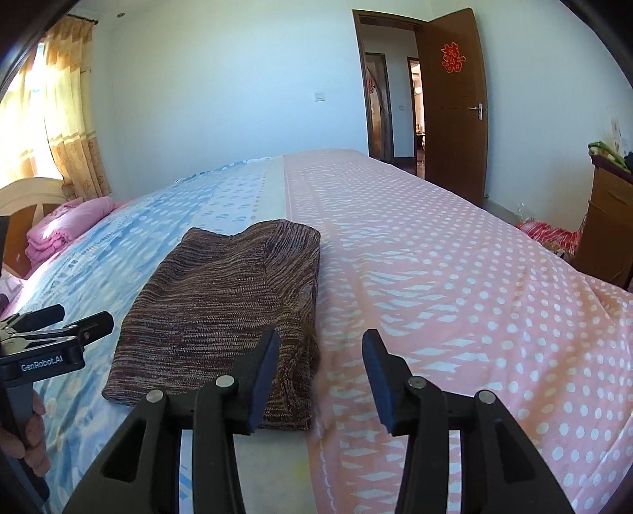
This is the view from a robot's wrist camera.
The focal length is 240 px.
From the camera, how far is pixel (x=456, y=216)? In centimetres, please.
36.0
how far away is pixel (x=456, y=216) from pixel (x=375, y=137)
In centimetres, please.
385.4
What's the z-distance of pixel (x=501, y=374) from the camera? In centimetres, please.
13.4
I need to know: is pixel (x=254, y=161) nearer the camera than pixel (x=375, y=137) is? (yes/no)
Yes
If you measured straight from pixel (x=246, y=467) to pixel (x=254, y=161) with a ruler, what would you get? In centimetres, please.
138.3
What's nearer the camera in this picture, pixel (x=246, y=467) or pixel (x=462, y=121)?
pixel (x=246, y=467)
what is distance of pixel (x=283, y=479) to the camera
In centimetres, please.
10.3
